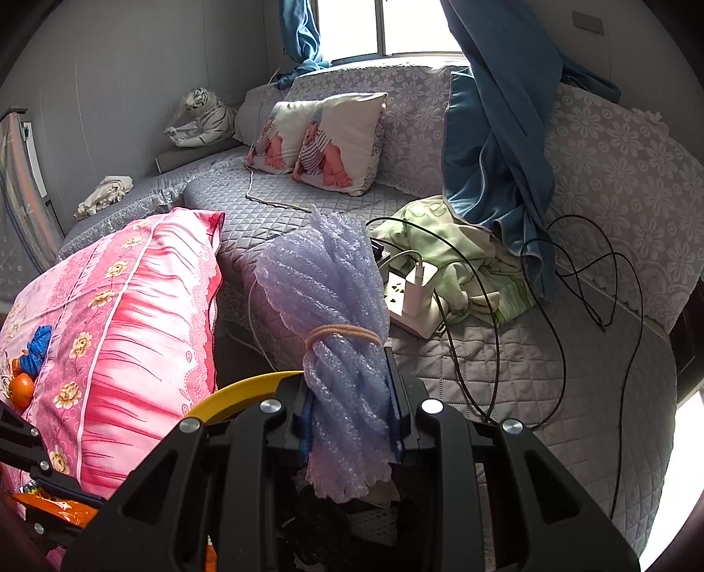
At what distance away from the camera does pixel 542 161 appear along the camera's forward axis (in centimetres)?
41.7

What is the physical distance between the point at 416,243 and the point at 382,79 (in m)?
0.797

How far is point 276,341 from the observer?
1.665 feet

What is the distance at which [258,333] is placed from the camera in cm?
55.3

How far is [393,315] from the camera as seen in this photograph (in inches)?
15.47

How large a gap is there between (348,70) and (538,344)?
1.236m

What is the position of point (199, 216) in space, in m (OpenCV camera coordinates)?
(-0.377, -0.172, 0.582)

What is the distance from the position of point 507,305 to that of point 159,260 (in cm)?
59.7

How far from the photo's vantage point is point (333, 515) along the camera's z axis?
0.250m

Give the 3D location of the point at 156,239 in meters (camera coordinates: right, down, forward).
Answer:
(-0.373, -0.089, 0.413)

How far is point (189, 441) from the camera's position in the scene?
2.22 inches

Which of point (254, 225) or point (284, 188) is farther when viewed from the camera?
point (284, 188)

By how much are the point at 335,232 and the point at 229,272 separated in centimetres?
56.5

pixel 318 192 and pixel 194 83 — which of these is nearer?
pixel 318 192

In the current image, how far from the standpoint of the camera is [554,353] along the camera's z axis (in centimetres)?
33.4

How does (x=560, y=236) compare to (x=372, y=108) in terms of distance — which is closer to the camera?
(x=560, y=236)

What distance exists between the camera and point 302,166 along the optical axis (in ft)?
3.083
